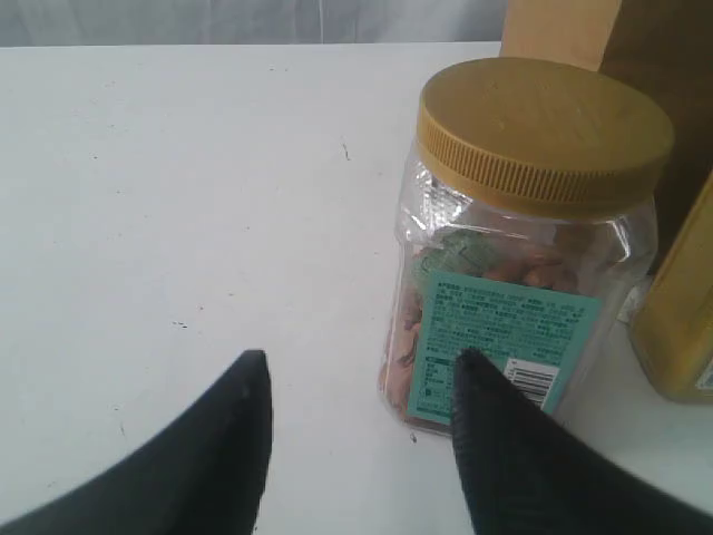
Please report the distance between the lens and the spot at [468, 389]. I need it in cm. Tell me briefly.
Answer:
Its depth is about 10.9 cm.
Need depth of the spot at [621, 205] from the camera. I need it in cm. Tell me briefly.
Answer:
18.0 cm.
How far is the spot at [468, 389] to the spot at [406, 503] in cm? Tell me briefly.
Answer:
Around 15.5 cm, point to point.
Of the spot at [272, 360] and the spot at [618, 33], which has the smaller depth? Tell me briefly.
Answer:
It's the spot at [618, 33].
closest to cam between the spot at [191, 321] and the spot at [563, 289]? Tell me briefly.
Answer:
That's the spot at [563, 289].
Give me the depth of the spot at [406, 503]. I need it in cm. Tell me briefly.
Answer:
Somewhere near 24.0 cm.
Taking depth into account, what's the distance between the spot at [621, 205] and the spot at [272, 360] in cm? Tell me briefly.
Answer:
My estimate is 19.1 cm.
